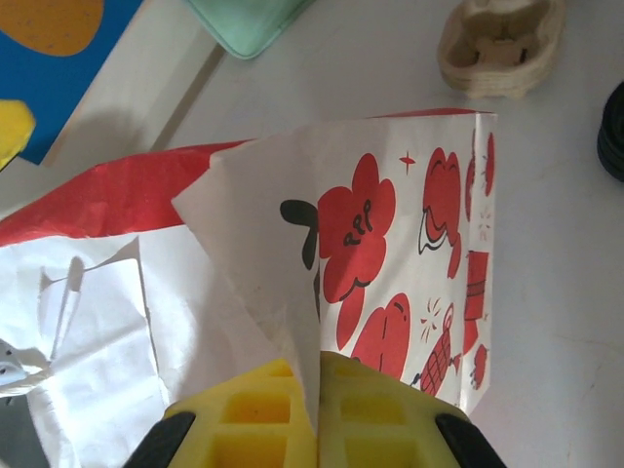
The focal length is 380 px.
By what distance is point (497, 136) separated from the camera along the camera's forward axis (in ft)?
1.322

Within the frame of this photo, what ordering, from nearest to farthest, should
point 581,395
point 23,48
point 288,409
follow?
point 288,409
point 581,395
point 23,48

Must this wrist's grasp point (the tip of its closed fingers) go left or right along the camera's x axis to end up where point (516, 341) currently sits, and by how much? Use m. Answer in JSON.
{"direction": "right", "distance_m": 0.181}

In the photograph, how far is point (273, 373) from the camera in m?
0.078

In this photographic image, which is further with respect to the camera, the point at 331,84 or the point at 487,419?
the point at 331,84

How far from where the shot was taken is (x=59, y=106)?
0.590 m

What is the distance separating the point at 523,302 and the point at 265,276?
1.111 ft

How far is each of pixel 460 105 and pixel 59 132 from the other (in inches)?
23.43

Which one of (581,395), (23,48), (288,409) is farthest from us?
(23,48)

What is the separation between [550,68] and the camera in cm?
35.4

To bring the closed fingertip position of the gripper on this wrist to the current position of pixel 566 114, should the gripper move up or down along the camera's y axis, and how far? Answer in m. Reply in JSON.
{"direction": "up", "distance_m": 0.153}

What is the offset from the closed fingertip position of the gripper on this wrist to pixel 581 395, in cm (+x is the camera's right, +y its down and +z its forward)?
(21.6, 9.6, 21.0)

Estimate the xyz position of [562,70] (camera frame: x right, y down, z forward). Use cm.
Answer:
(26.1, -16.9, 39.3)

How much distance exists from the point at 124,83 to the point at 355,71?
0.399 m

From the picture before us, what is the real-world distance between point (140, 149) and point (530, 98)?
0.638 m

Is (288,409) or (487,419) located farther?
(487,419)

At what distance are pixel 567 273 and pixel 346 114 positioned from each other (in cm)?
31.5

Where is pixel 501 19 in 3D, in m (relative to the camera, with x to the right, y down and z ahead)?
(0.196, -0.219, 0.388)

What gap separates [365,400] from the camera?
0.071 m

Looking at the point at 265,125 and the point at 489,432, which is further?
the point at 265,125

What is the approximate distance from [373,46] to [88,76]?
1.465 ft

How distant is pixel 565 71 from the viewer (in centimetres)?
39.2

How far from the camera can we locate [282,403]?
70mm

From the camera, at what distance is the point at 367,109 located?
49.5 cm

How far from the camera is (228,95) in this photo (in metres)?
0.640

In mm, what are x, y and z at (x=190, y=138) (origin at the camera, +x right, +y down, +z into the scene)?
(-203, -161, 649)

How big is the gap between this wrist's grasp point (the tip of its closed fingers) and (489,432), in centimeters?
30.8
